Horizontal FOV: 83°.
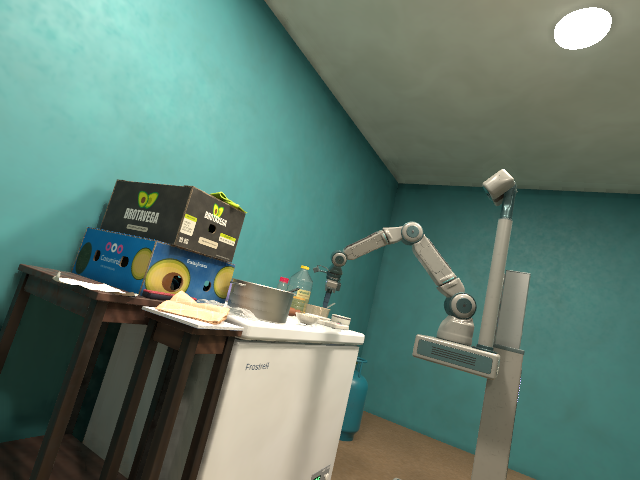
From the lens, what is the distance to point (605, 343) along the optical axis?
116.84 inches

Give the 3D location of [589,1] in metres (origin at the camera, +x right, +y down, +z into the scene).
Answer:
(1.178, -1.043, 1.590)

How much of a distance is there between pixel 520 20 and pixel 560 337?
2.577 metres

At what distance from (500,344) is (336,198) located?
183.9 centimetres

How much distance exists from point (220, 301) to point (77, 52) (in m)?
1.023

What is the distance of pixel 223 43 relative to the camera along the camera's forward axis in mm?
1824

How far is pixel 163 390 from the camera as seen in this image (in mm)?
1183

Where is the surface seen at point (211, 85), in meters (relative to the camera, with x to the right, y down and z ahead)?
(-0.535, -0.762, 1.793)

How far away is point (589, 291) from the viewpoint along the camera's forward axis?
3108 millimetres

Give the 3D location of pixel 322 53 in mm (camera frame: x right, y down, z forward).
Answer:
(16, -1201, 2343)

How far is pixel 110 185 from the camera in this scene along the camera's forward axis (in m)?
1.437

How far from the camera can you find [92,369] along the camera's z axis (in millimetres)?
1407

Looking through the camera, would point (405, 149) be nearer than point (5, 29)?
No

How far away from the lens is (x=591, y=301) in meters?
3.083

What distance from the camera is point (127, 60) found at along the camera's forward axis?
56.44 inches

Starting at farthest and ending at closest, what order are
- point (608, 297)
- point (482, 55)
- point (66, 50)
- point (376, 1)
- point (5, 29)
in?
point (608, 297)
point (482, 55)
point (376, 1)
point (66, 50)
point (5, 29)

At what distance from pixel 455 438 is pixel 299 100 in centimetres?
316.6

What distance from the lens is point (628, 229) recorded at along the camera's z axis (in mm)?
3092

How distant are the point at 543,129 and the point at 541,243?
124.2 cm

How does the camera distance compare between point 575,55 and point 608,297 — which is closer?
point 575,55

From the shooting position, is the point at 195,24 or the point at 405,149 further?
the point at 405,149

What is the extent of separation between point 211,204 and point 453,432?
319.2 centimetres

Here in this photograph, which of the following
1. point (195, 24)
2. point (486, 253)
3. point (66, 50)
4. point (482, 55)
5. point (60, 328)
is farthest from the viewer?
point (486, 253)
